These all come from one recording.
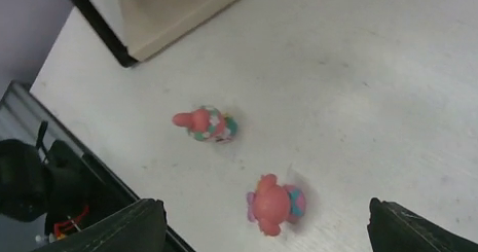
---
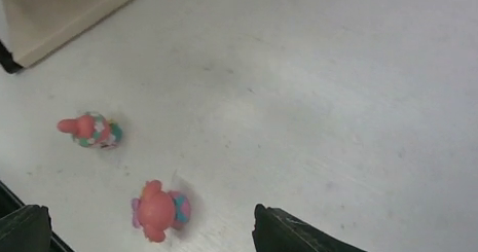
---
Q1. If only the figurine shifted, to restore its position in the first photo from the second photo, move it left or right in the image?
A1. Right

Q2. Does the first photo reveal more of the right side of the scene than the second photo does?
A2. No

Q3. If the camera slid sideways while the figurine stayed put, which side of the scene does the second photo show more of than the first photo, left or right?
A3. Right

